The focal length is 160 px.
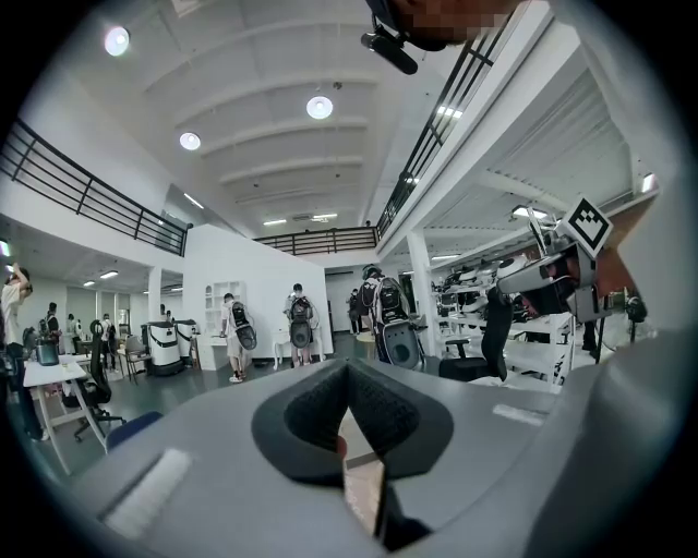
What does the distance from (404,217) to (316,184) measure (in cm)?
472.5

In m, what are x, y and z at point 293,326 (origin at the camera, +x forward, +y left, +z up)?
(2.831, 0.982, -0.883)

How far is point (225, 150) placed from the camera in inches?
145.64

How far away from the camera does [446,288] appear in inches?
84.70

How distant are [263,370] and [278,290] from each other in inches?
67.25

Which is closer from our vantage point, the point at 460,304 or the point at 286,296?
the point at 460,304

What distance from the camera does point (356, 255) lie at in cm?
525.9

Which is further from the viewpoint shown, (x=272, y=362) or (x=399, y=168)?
(x=399, y=168)

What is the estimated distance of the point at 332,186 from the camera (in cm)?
632.5

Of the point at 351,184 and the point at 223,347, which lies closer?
the point at 223,347

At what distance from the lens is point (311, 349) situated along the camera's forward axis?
3227mm

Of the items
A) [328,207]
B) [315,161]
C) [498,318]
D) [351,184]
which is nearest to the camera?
[498,318]

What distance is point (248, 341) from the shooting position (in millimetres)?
2455

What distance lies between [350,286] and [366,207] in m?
3.40

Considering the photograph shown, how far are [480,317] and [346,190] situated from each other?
6.76 meters

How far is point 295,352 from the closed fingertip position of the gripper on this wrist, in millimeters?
3223

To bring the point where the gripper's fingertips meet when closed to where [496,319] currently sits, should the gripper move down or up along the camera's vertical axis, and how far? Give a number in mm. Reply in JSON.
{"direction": "down", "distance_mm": 302}

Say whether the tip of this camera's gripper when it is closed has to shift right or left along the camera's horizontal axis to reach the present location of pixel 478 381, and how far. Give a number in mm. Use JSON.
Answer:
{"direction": "right", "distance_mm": 618}

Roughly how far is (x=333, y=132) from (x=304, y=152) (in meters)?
1.17

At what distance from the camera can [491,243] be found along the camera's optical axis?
139.6 centimetres

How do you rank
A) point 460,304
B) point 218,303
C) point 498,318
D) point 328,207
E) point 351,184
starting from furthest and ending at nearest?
point 328,207 > point 351,184 > point 218,303 > point 460,304 > point 498,318

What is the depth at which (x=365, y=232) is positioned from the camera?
5527mm

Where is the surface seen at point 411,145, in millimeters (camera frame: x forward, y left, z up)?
(4140, -1990, 4161)

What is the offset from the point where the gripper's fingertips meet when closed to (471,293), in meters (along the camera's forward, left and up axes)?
(2.028, -1.856, -0.187)

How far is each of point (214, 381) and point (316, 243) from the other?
15.057ft

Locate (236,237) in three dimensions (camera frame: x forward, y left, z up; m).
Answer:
(3.540, 2.763, 1.009)

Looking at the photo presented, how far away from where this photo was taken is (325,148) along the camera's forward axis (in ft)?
15.11
